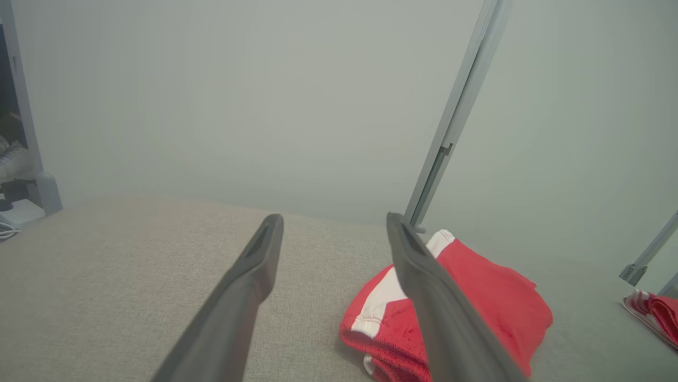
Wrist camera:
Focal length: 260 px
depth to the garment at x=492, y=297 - 11.7 in.
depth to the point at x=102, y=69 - 20.8 in.
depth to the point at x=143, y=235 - 12.6 in.
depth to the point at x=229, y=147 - 25.1 in.
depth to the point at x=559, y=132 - 28.5 in.
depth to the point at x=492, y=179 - 30.4 in.
